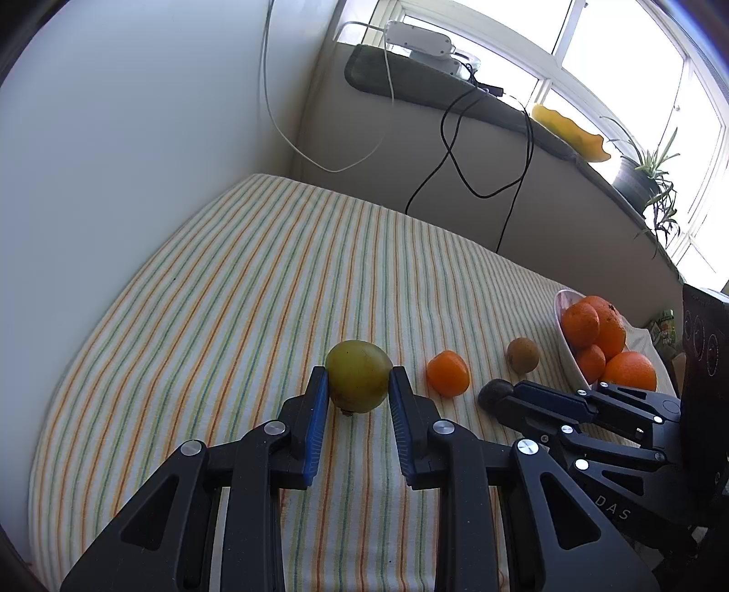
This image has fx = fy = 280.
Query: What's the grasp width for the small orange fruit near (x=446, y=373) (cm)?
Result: 2.3 cm
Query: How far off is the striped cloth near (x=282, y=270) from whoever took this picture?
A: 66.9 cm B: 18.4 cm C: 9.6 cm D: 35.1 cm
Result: B: 18.4 cm
